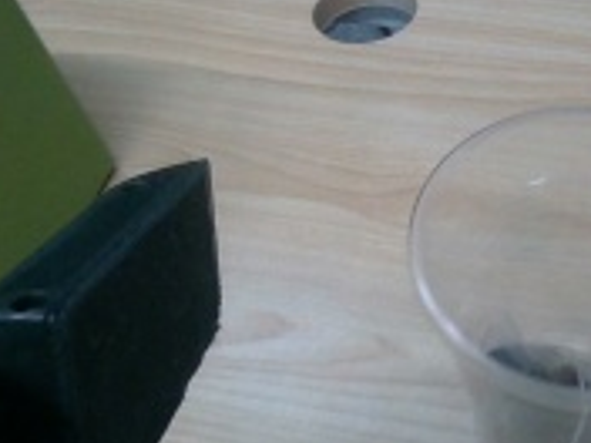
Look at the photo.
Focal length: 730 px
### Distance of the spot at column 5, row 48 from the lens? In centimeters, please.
24.5 cm

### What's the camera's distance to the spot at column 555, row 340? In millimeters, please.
211 mm

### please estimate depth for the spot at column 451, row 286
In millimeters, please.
158 mm

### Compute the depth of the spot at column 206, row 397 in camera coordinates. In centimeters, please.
24.1 cm

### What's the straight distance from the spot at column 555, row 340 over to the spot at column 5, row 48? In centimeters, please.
19.3 cm

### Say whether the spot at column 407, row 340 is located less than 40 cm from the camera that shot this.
yes

